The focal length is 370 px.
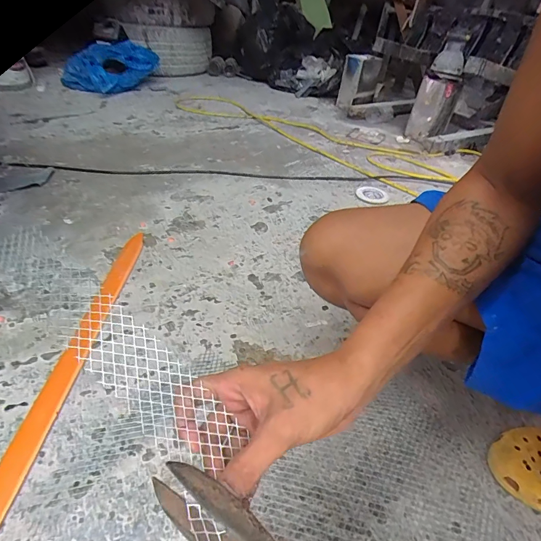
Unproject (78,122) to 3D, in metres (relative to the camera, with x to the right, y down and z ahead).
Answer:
(-0.645, -0.498, 1.252)

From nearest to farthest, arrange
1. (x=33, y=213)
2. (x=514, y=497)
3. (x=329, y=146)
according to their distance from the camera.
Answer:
1. (x=514, y=497)
2. (x=33, y=213)
3. (x=329, y=146)

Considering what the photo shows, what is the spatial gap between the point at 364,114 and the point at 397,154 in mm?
425

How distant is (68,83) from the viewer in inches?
56.26

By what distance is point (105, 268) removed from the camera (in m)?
0.726

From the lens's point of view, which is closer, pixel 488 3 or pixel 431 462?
pixel 431 462

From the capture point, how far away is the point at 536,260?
338mm

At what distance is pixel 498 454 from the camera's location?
47.9cm

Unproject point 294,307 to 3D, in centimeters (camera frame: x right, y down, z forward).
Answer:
(4.5, 6.9, 70.3)

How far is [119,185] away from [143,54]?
2.862ft

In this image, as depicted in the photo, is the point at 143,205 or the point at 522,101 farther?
the point at 143,205

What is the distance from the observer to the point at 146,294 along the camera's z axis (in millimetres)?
686

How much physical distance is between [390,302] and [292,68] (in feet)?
6.433

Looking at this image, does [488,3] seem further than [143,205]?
Yes

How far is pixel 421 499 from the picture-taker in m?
0.453

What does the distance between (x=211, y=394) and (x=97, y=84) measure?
4.937 ft

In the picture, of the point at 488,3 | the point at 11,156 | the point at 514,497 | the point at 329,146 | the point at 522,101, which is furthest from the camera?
the point at 488,3

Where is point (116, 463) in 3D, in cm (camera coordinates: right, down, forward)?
(-18.7, 23.6, 45.4)

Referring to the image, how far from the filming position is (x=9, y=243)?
763 millimetres

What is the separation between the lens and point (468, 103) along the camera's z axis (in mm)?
1733

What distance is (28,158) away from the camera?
1.024 meters

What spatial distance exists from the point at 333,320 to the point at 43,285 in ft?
1.737

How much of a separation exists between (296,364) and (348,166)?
1.098m
